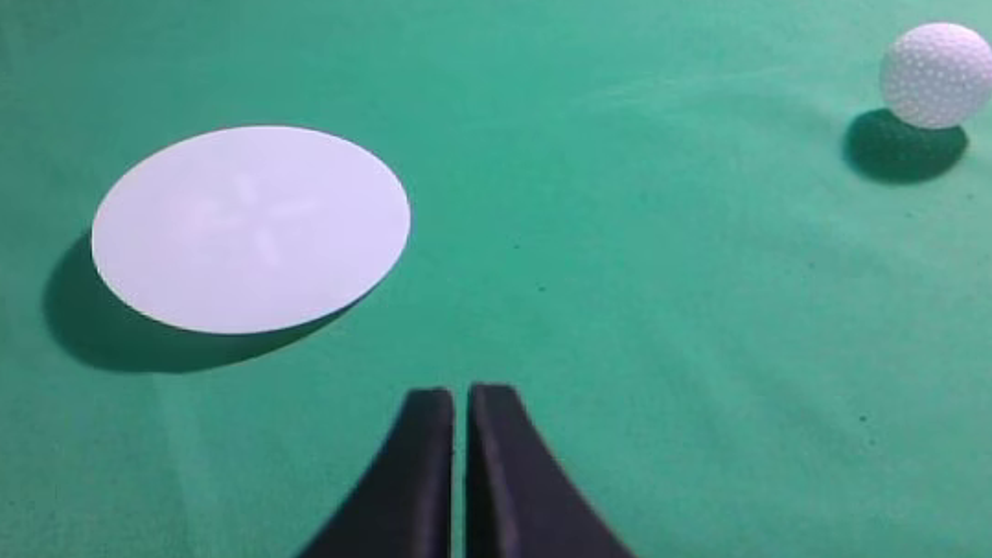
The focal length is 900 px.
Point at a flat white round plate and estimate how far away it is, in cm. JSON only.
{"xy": [249, 227], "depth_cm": 34.3}
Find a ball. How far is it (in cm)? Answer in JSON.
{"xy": [937, 76], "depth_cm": 33.1}
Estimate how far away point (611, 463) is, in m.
0.26
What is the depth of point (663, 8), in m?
0.45
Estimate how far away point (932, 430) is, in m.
0.26
